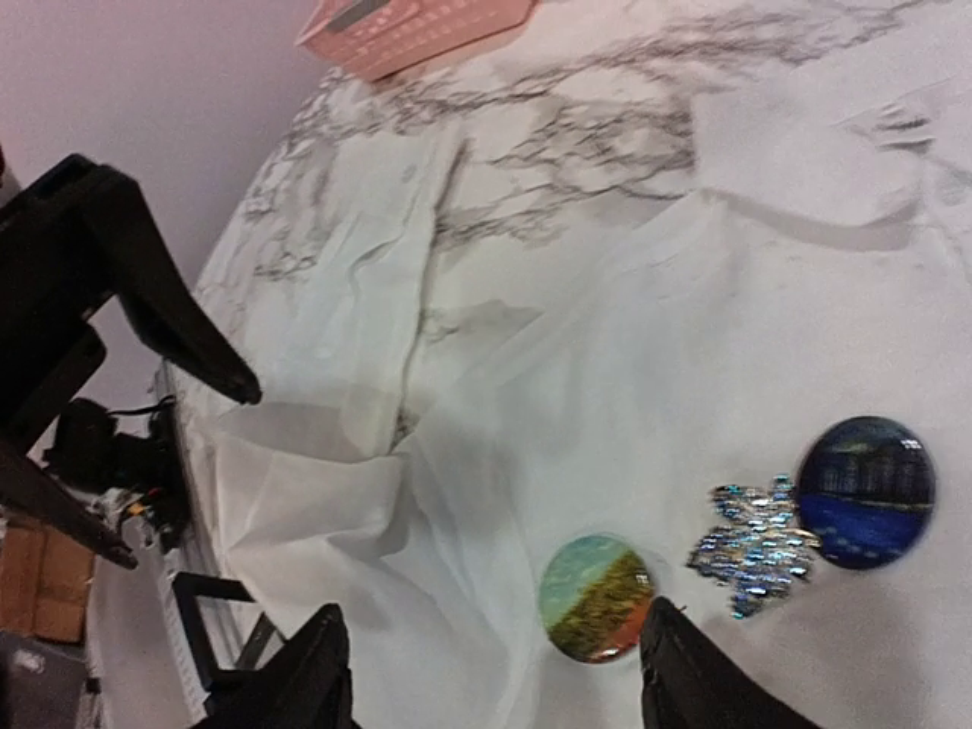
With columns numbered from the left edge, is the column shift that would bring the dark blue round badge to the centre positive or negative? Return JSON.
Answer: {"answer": "negative"}
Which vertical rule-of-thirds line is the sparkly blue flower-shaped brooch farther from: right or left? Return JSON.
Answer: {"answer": "left"}
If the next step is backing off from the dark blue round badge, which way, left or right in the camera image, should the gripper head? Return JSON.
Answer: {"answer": "left"}
